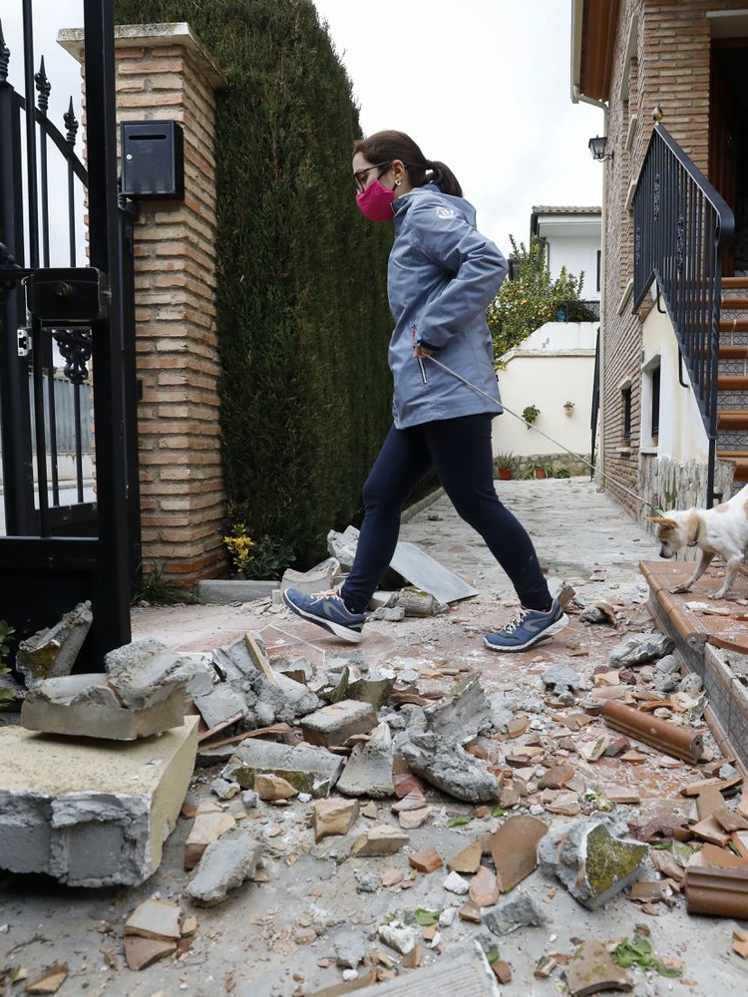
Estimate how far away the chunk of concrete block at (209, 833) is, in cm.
162.6
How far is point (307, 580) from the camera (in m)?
3.959
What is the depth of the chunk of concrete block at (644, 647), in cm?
279.9
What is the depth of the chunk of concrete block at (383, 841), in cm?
158.8
